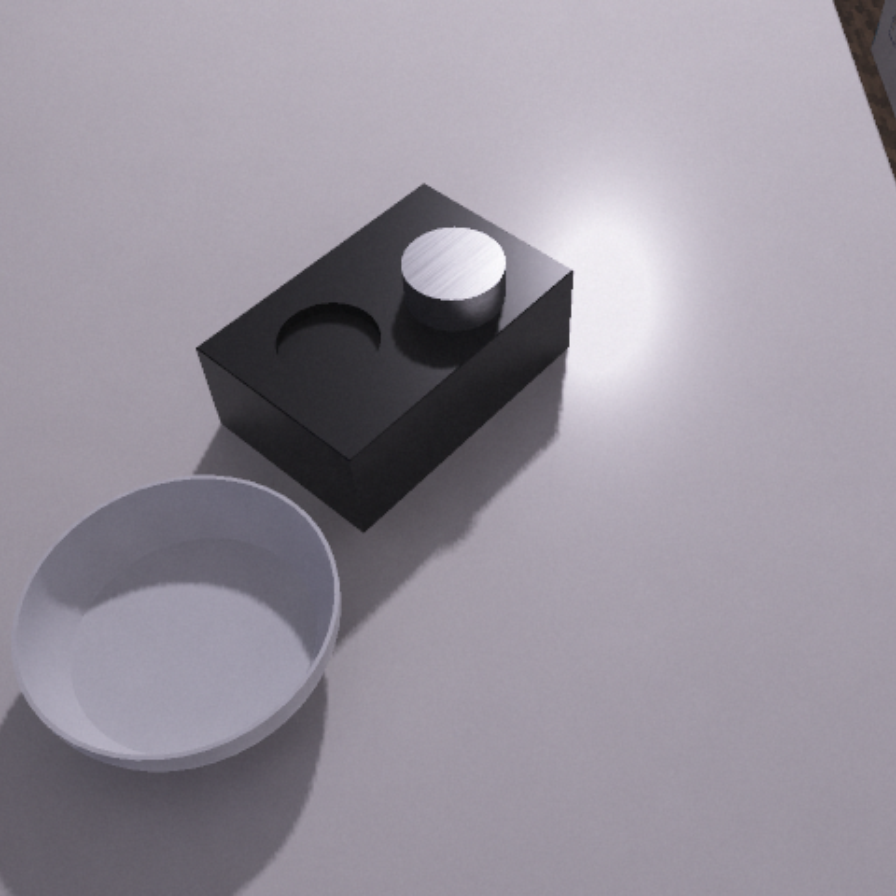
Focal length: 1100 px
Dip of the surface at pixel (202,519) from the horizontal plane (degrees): 56
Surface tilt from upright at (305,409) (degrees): 90
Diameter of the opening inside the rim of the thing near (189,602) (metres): 0.09
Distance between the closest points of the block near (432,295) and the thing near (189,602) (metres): 0.02
